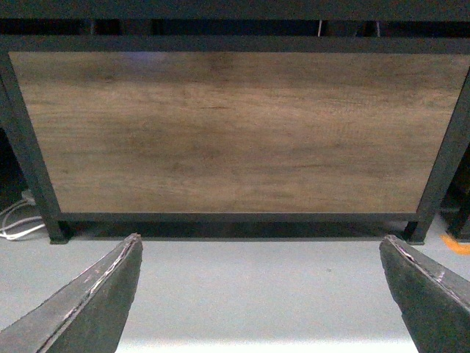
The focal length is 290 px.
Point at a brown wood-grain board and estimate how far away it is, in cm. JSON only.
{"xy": [203, 132], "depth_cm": 63.9}
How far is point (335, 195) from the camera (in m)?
0.734
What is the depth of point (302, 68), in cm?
56.7
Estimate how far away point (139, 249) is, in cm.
9.8
